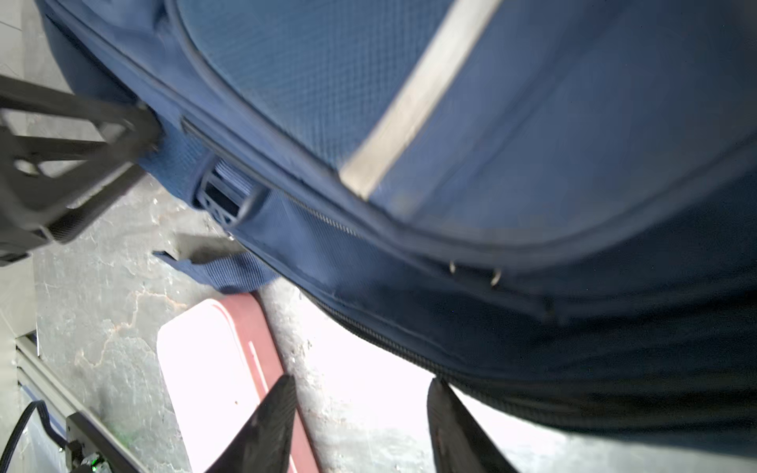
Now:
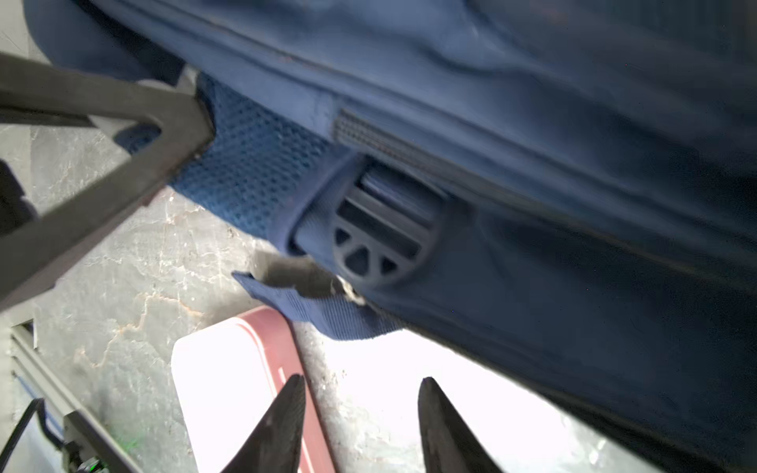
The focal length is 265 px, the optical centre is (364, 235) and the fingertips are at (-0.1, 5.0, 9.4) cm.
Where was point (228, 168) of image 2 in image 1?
[168, 157]
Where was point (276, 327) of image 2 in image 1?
[249, 308]
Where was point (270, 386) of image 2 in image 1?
[241, 358]
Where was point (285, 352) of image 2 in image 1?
[256, 330]
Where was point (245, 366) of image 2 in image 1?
[219, 342]
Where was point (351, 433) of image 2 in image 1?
[318, 399]
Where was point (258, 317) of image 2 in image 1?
[231, 299]
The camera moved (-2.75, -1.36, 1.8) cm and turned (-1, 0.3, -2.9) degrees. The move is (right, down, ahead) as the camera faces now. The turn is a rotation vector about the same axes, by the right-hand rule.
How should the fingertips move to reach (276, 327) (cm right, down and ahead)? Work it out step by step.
In image 1: (249, 308)
Lens distortion: small
Without the rotation = (249, 308) rotated by (1, -0.3, 2.9) degrees = (244, 297)
Shift in x = 244 - 276 = -32 px
Pixels from centre = 244 - 364 = -120 px
Depth = (focal length × move right - pixels from centre × move ahead) / shift = (265 × (-2.75) - (-120) × 1.8) / (-32) = (-728.75 - (-216)) / (-32) = -512.75 / (-32) = 16.0 cm
Right of the camera ≈ -5.3 cm
Down from the camera ≈ 5.2 cm
Offset = (right, down, depth) - fingertips = (-5.3, 5.2, 16.0) - (-0.1, 5.0, 9.4) = (-5.2, 0.2, 6.6) cm
Between the fingers? no
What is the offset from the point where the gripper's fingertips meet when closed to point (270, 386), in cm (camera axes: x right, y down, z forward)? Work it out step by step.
In image 1: (241, 358)
Lens distortion: small
Without the rotation = (241, 358) rotated by (1, -0.3, 2.9) degrees = (234, 346)
Shift in y = 346 - 386 = -40 px
Pixels from centre = 346 - 235 = 111 px
Depth = (focal length × move down - pixels from centre × move ahead) / shift = (265 × (-1.36) - 111 × 1.8) / (-40) = (-360.4 - 199.8) / (-40) = -560.2 / (-40) = 14.0 cm
Right of the camera ≈ -4.9 cm
Down from the camera ≈ 7.5 cm
Offset = (right, down, depth) - fingertips = (-4.9, 7.5, 14.0) - (-0.1, 5.0, 9.4) = (-4.8, 2.5, 4.6) cm
Between the fingers? no
